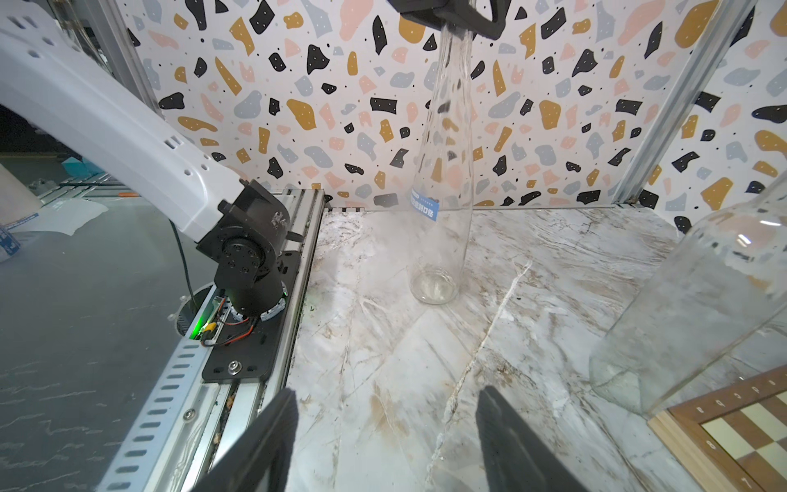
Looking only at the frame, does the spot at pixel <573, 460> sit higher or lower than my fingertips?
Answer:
lower
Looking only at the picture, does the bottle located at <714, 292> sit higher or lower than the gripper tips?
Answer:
higher
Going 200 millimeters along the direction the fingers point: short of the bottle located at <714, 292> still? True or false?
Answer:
false
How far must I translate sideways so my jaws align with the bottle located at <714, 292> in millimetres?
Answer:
right: 241 millimeters
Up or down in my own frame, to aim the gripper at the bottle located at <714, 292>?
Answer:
down
